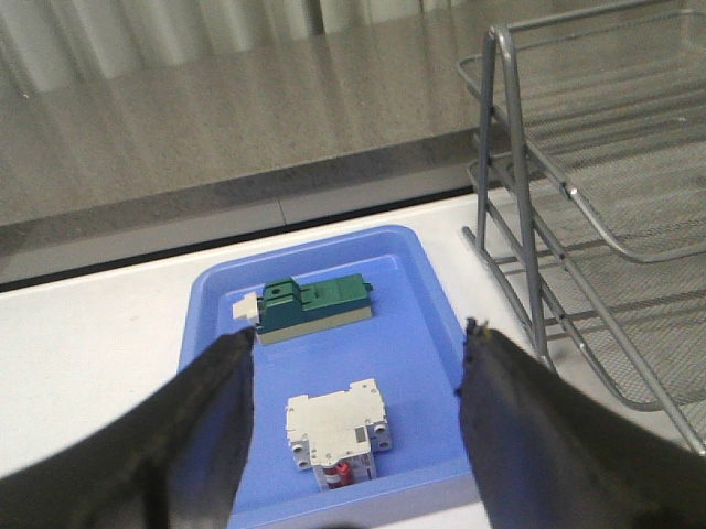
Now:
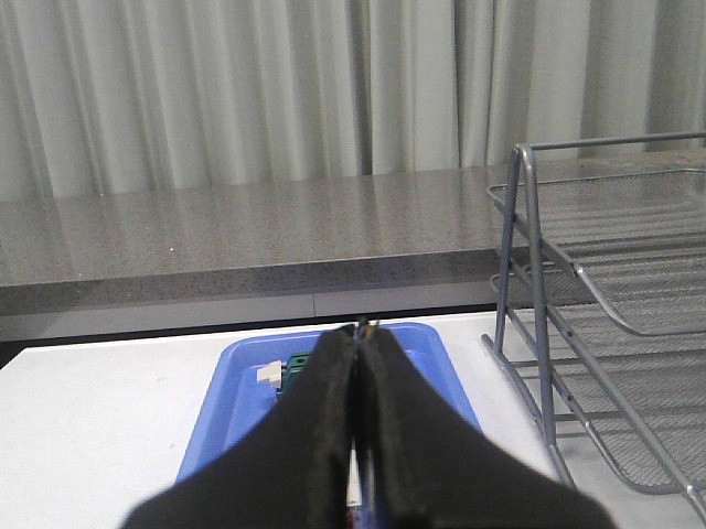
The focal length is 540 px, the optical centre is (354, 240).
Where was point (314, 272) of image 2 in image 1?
[277, 180]
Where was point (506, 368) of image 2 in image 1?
[489, 266]
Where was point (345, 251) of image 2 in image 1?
[307, 151]
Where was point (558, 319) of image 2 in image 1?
[547, 236]
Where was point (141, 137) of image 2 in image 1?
[52, 21]
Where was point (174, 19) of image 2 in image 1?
out of view
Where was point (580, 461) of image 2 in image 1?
[570, 365]
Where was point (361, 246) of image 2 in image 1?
[323, 141]
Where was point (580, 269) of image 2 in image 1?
[573, 189]
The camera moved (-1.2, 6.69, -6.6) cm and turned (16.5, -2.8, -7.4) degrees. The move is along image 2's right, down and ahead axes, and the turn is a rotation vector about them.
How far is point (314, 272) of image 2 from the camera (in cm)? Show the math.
In image 1: (277, 180)
Lens distortion: small
Corrected for the turn = (277, 180) rotated by (-16.5, 2.8, 7.4) degrees = (302, 328)
Parallax in y = 328 - 272 = 56 px
Pixels from centre = 328 - 240 = 88 px
Depth = (focal length · move down - pixels from centre · move ahead) / parallax = (540 · 6.69 - 88 · (-6.6)) / 56 = (3612.6 - (-580.8)) / 56 = 4193.4 / 56 = 74.9 cm
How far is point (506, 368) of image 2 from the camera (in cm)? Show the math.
In image 1: (489, 266)
Lens distortion: small
Corrected for the turn = (489, 266) rotated by (-16.5, 2.8, 7.4) degrees = (512, 451)
Parallax in y = 451 - 368 = 83 px
Pixels from centre = 451 - 240 = 211 px
Depth = (focal length · move down - pixels from centre · move ahead) / parallax = (540 · 6.69 - 211 · (-6.6)) / 83 = (3612.6 - (-1392.6)) / 83 = 5005.2 / 83 = 60.3 cm
